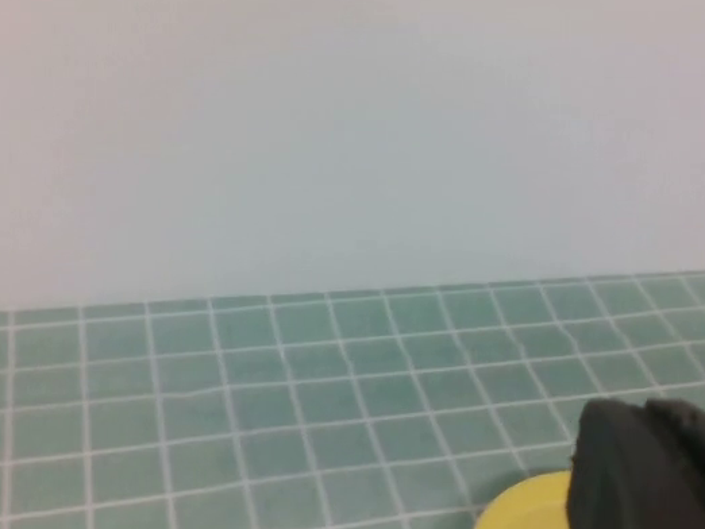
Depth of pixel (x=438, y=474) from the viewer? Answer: 57 centimeters.
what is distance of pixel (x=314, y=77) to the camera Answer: The depth is 53 centimeters.
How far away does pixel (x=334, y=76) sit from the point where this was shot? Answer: About 54 centimeters.
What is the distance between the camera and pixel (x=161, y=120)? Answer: 53 centimeters or so.
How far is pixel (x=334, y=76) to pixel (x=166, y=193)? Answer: About 14 centimeters apart.
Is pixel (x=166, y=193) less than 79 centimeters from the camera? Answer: Yes.
